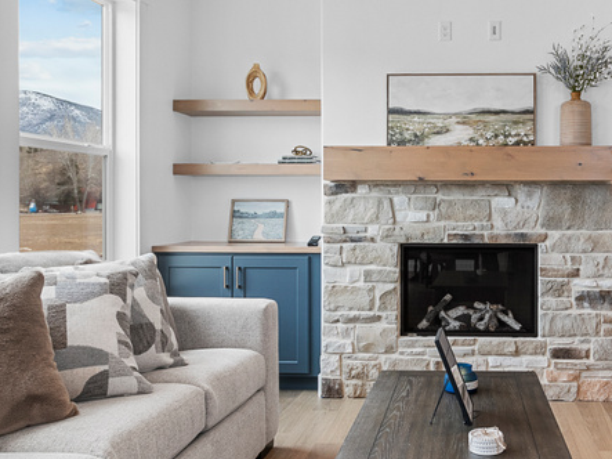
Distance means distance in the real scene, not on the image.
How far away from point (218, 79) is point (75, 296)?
292 cm

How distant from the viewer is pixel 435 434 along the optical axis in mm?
1872

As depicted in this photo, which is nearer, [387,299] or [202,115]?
[387,299]

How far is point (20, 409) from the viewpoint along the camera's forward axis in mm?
2025

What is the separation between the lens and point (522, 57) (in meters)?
3.79

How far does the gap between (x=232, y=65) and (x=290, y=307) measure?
6.11 ft

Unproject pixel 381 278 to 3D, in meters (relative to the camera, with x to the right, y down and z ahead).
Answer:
(0.47, 0.30, 4.00)

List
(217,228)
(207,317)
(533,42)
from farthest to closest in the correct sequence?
1. (217,228)
2. (533,42)
3. (207,317)

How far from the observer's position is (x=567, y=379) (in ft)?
12.1

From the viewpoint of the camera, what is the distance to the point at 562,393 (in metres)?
3.71

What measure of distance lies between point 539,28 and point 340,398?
2507 millimetres

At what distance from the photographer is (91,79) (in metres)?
4.26

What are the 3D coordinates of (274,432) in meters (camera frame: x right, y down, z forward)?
(-0.12, 0.91, 3.11)

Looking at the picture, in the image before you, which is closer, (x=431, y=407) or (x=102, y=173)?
(x=431, y=407)

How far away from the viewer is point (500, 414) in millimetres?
2022

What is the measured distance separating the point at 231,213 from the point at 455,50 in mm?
2007

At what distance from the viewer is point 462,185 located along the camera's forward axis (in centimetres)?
386

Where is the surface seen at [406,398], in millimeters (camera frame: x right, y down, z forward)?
(350, 577, 2251)

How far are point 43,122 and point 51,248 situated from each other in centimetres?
65

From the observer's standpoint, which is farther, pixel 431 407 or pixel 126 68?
pixel 126 68

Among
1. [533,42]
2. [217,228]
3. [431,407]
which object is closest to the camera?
[431,407]

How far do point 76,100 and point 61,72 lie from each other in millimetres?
180

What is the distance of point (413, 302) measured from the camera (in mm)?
4089
